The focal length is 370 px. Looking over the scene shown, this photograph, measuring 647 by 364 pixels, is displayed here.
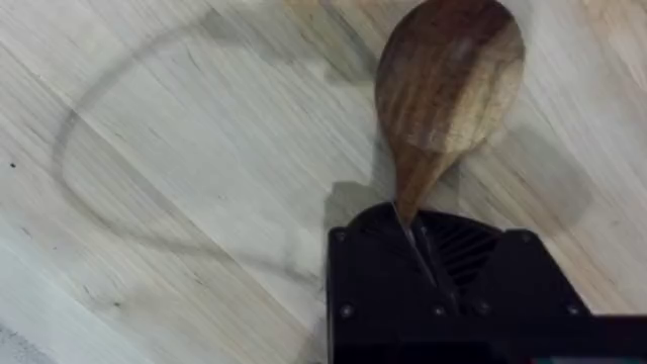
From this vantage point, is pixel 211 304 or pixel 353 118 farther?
pixel 211 304

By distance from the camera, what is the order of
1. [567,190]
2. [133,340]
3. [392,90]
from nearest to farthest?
[392,90] < [567,190] < [133,340]

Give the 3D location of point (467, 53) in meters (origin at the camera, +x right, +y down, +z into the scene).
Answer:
(0.068, -0.062, 0.171)

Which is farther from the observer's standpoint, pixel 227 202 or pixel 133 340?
pixel 133 340

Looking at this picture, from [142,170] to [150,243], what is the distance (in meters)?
0.04

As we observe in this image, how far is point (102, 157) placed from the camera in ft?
0.67

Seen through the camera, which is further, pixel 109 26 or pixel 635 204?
pixel 635 204

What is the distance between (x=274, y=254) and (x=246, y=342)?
64mm

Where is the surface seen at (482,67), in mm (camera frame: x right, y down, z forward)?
(76, -55, 171)

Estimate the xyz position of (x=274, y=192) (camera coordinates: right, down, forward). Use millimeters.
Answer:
(-26, 4, 207)

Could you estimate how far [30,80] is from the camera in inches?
7.58

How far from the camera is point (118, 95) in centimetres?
19.4

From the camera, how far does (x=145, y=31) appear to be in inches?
7.32

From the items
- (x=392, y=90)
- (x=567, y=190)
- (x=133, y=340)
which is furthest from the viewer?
(x=133, y=340)

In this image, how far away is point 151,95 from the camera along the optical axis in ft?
0.64

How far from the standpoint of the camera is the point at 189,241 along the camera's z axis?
0.707ft

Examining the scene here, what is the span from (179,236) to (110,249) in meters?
0.04

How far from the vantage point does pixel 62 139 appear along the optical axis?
0.657ft

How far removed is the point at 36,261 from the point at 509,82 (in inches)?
10.96

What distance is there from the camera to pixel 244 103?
195mm

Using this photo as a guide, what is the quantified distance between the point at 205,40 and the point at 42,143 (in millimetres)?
107

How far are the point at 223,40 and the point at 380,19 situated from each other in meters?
0.08

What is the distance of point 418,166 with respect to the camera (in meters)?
0.18
